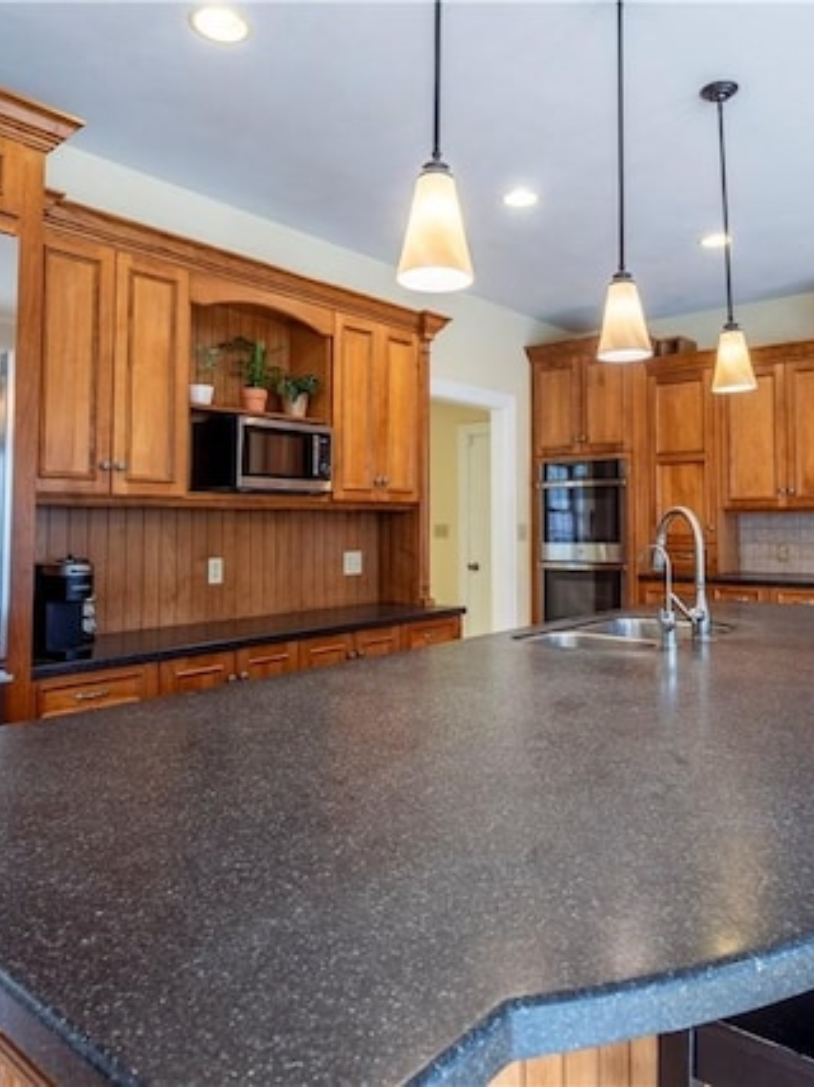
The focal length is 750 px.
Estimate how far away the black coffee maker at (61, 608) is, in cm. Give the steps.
Edges: (69, 555), (69, 661)
Real size ≈ 35.5 cm
Size in the image = 661 - 555 = 106 px
Distance from the camera = focal length · real size / size in the image = 750 · 35.5 / 106 = 251.2 cm
